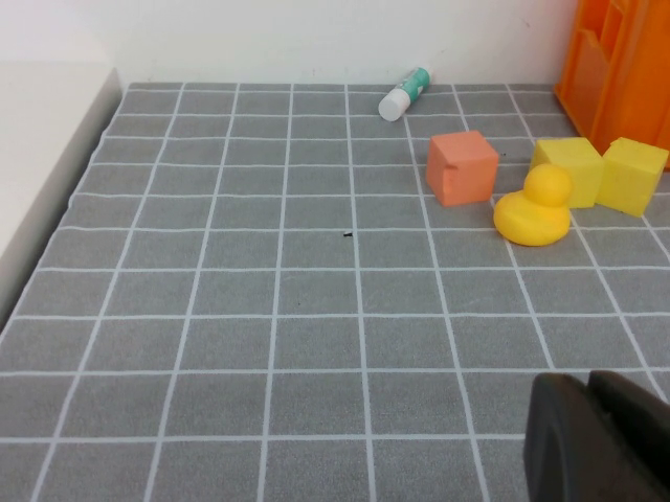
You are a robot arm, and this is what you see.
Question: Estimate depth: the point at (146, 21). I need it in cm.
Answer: around 55.5 centimetres

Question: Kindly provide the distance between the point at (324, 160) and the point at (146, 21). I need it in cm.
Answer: around 21.1 centimetres

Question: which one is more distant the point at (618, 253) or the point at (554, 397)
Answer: the point at (618, 253)

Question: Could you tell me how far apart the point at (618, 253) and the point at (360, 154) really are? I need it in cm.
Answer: around 20.2 centimetres

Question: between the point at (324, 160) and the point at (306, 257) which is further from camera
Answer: the point at (324, 160)

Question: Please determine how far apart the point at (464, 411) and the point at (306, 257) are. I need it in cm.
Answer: around 14.4 centimetres

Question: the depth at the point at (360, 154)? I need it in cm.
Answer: around 50.2 centimetres

